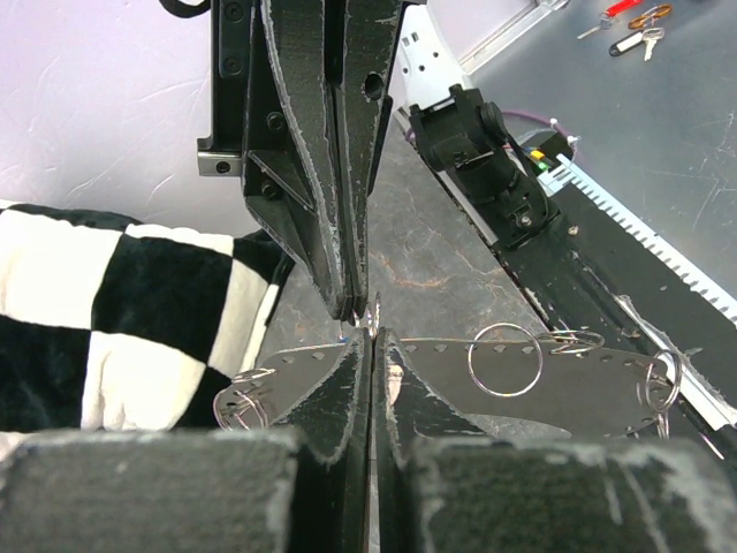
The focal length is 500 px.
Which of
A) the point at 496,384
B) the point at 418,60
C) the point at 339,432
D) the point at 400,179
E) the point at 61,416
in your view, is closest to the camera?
the point at 339,432

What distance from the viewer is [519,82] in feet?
2.294

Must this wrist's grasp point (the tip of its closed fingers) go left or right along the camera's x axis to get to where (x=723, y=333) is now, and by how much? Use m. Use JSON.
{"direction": "right", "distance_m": 0.275}

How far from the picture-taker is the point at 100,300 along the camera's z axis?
1.972ft

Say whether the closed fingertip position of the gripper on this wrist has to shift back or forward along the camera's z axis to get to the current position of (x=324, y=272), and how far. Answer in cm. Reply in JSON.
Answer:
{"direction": "forward", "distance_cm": 2.5}

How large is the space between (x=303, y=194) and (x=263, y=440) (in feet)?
0.512

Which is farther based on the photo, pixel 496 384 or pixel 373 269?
pixel 373 269

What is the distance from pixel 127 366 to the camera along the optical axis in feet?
1.918

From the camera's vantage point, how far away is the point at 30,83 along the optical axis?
0.679 metres

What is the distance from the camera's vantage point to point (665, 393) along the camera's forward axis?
17.5 centimetres

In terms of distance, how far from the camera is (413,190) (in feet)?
2.304

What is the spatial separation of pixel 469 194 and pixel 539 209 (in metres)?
0.093

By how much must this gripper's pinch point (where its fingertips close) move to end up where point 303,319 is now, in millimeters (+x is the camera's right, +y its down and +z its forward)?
(-90, 40, 535)

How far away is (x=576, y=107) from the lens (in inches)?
23.90

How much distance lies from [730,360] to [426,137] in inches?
13.08

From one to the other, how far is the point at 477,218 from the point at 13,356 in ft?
1.829

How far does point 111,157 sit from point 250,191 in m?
0.668

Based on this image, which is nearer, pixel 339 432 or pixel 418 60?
pixel 339 432

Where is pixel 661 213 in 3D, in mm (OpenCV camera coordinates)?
(279, -60, 465)

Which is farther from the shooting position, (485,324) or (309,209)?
(485,324)

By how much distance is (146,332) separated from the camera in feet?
1.956

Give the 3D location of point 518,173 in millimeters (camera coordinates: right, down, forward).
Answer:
(177, -121, 582)

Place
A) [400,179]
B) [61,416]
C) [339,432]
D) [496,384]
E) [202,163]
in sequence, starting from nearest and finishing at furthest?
1. [339,432]
2. [496,384]
3. [202,163]
4. [61,416]
5. [400,179]

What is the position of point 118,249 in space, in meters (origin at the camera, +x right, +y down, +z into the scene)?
(-0.322, -0.035, 0.648)

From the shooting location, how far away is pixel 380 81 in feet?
0.583

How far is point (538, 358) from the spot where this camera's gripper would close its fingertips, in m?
0.054

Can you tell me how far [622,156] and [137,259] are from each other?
591mm
